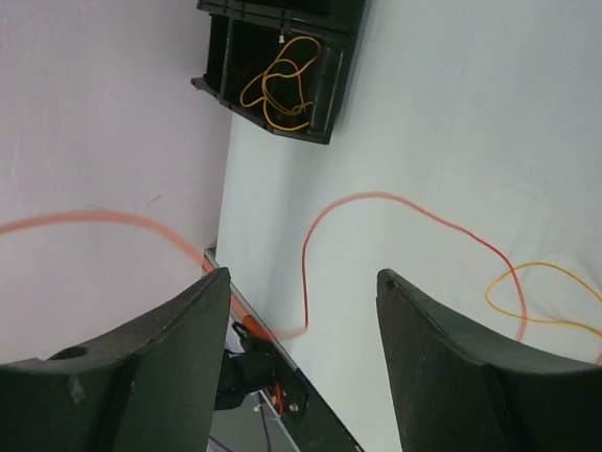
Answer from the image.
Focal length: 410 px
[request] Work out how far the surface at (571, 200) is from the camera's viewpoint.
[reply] Approximately 29.1 centimeters.
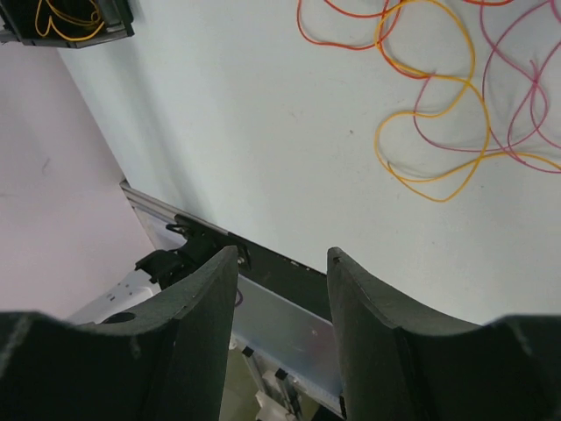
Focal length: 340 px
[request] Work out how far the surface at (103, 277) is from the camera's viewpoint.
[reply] Approximately 86.6 centimeters.
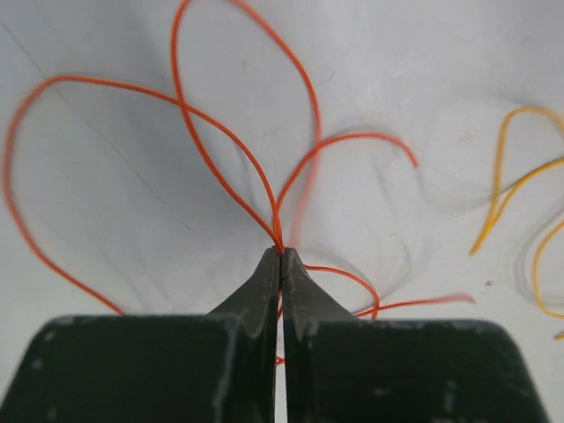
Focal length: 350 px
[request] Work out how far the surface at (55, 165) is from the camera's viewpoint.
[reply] Approximately 14.7 centimeters.
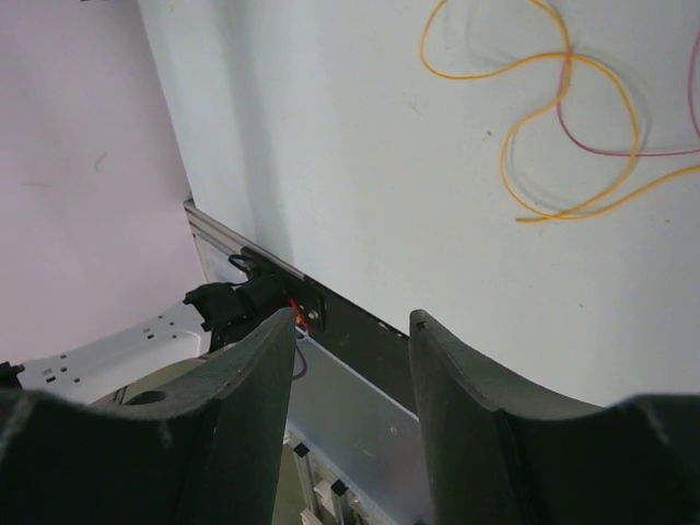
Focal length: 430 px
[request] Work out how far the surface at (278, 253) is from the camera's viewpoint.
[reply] Approximately 63.3 centimeters.
